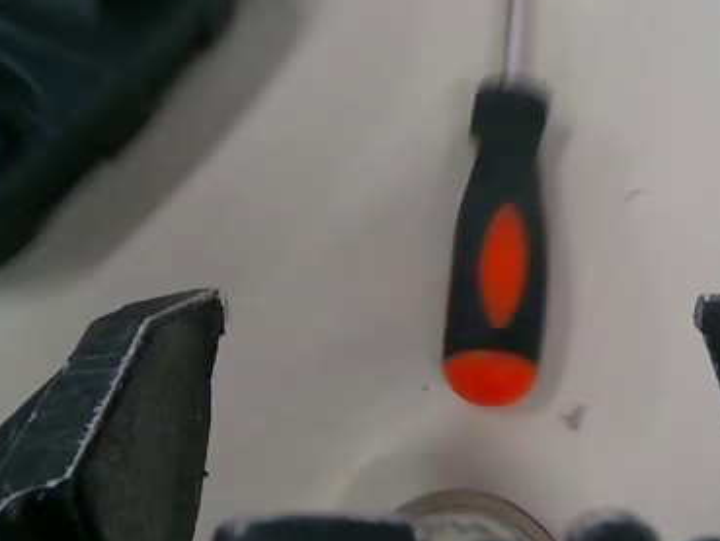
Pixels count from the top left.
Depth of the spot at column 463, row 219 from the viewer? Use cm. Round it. approximately 22 cm
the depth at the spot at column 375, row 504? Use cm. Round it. approximately 18 cm
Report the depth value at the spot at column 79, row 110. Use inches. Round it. approximately 8 in
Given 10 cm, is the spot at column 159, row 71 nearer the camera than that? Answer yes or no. no
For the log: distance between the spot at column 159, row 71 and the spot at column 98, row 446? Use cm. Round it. approximately 19 cm
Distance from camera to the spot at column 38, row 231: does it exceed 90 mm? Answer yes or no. yes
